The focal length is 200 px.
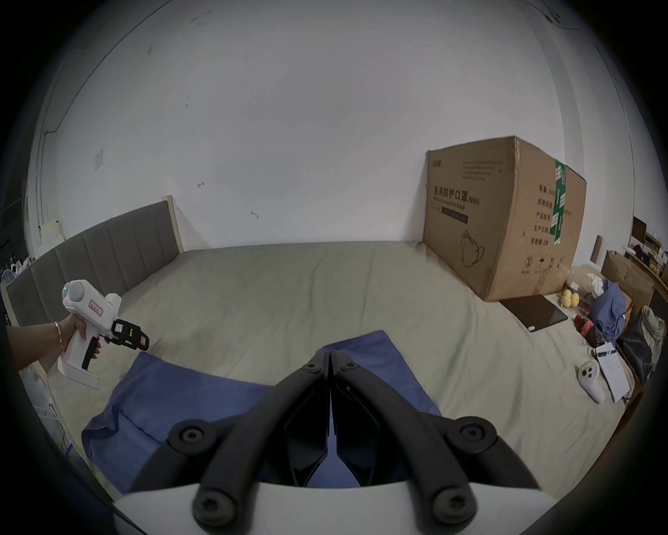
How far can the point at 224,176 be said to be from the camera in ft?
2.964

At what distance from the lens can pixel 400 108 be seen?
74.1 cm

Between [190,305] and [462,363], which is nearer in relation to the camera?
[462,363]

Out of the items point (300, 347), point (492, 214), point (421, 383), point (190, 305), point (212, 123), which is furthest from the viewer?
point (212, 123)

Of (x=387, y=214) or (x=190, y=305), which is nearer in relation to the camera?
(x=190, y=305)

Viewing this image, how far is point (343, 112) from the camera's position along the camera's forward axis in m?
0.769

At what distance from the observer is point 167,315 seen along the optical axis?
1.521ft

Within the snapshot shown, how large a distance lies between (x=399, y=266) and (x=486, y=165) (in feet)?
1.564

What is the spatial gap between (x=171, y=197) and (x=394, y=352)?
55.86 inches

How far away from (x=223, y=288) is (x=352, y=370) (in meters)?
0.664

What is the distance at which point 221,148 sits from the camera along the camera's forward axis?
0.833 meters

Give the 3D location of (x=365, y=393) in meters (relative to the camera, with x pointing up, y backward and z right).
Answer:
(-0.048, -0.066, 0.012)

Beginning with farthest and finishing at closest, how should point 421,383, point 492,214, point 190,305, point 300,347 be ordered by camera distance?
point 190,305 > point 492,214 > point 300,347 > point 421,383

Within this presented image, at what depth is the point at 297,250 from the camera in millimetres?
927

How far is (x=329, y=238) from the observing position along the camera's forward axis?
41.38 inches

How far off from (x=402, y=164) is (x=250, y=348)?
3.283 ft

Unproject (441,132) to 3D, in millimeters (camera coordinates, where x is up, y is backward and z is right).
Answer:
(708, -776, 563)

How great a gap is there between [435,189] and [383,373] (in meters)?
0.857

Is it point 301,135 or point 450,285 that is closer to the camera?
point 450,285

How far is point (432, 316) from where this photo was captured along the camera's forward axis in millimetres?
458

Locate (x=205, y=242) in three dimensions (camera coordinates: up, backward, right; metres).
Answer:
(0.159, -1.061, -0.801)

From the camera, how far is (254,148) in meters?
0.848

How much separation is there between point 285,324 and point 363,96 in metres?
1.045
